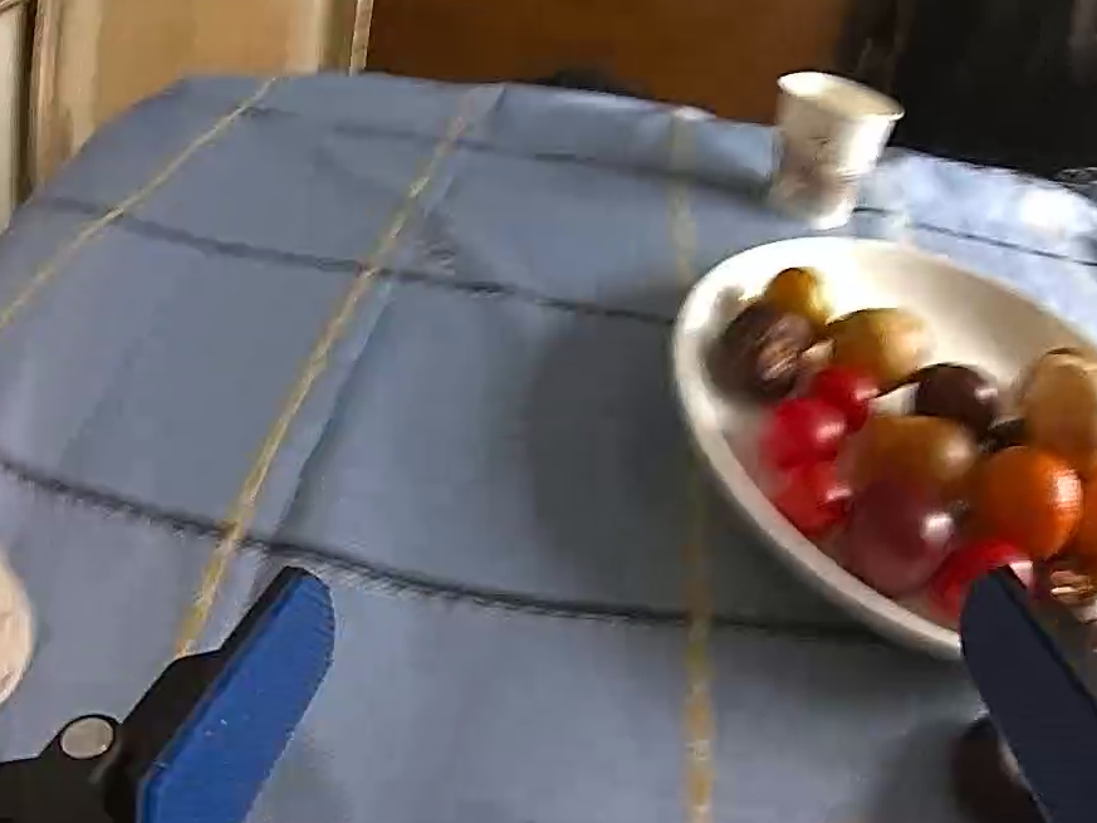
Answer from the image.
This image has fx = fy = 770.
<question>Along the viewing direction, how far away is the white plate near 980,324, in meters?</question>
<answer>Depth: 0.396 meters.</answer>
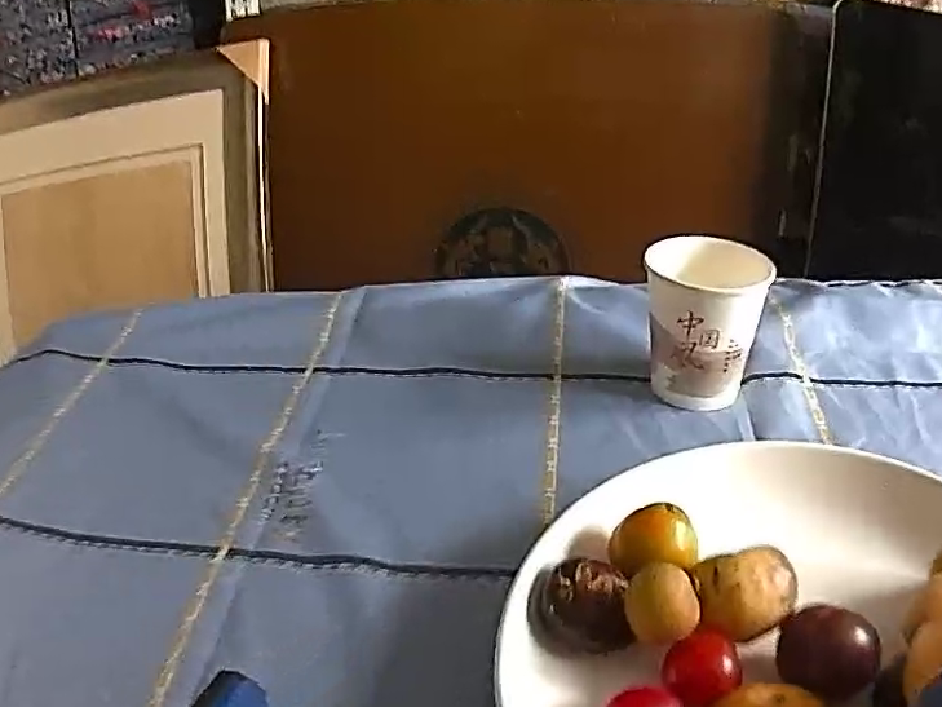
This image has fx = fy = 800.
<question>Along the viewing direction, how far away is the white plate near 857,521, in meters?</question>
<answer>Depth: 0.372 meters.</answer>
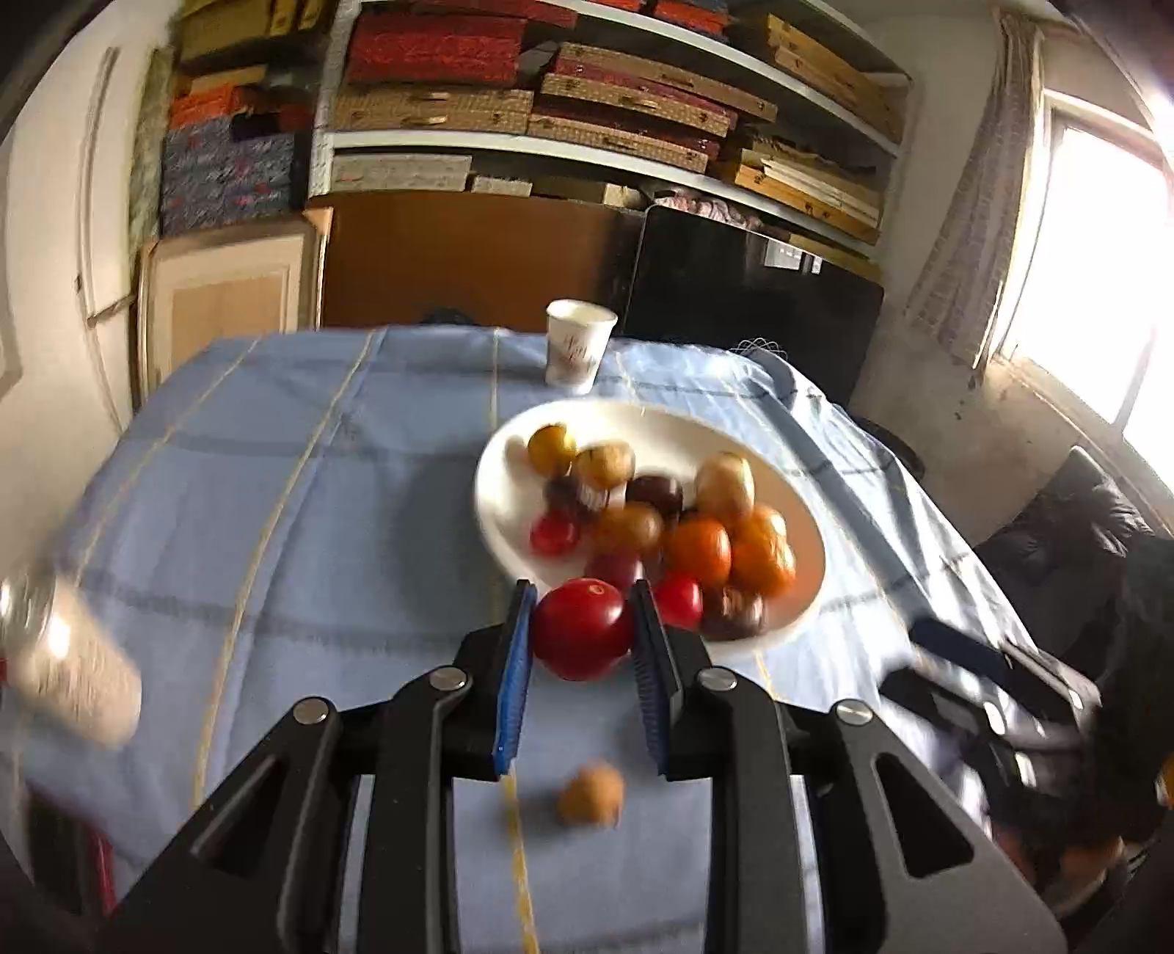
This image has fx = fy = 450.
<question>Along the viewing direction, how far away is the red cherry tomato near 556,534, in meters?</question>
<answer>Depth: 0.268 meters.</answer>
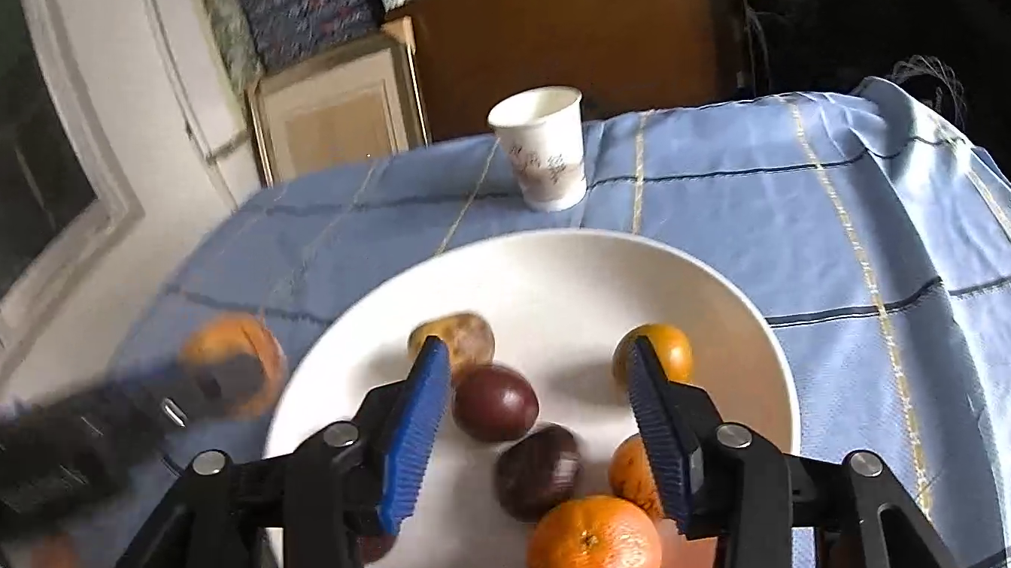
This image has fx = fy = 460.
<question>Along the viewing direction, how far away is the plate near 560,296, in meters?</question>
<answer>Depth: 0.280 meters.</answer>
